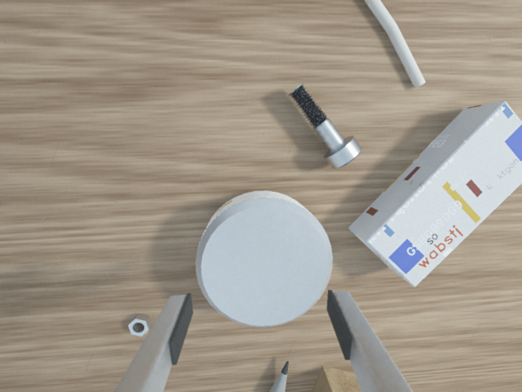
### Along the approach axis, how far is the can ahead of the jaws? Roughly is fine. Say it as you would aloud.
Two inches

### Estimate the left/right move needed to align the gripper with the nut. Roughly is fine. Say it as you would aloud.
Left by four inches

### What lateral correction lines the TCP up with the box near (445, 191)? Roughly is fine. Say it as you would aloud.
Right by five inches

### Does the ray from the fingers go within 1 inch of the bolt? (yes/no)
No

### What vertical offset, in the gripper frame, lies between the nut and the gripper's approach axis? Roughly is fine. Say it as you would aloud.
Down by three inches

